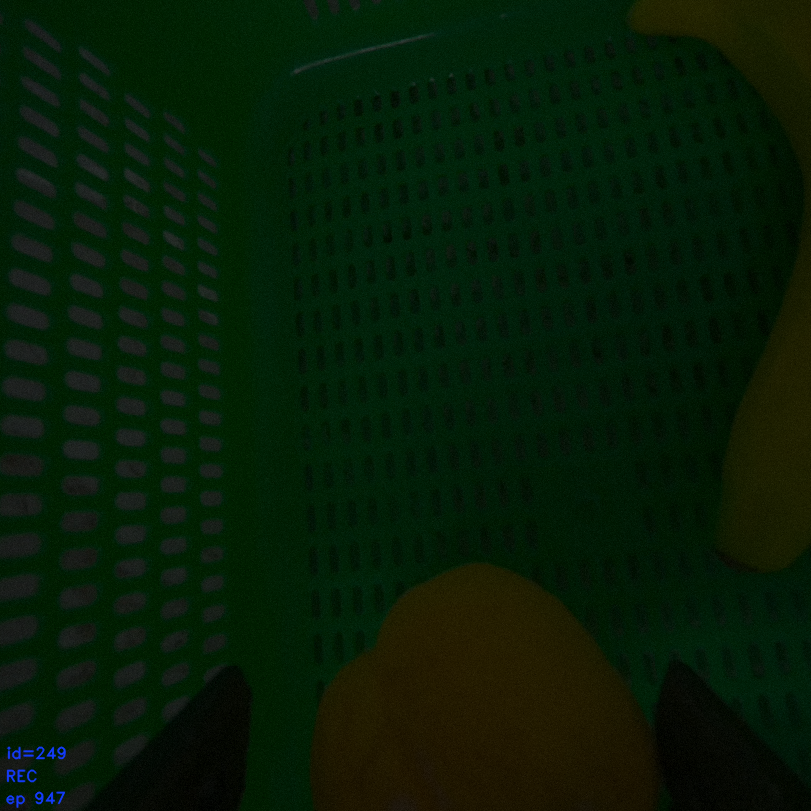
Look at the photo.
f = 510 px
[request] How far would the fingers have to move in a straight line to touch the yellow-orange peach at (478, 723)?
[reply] ~2.0 centimeters
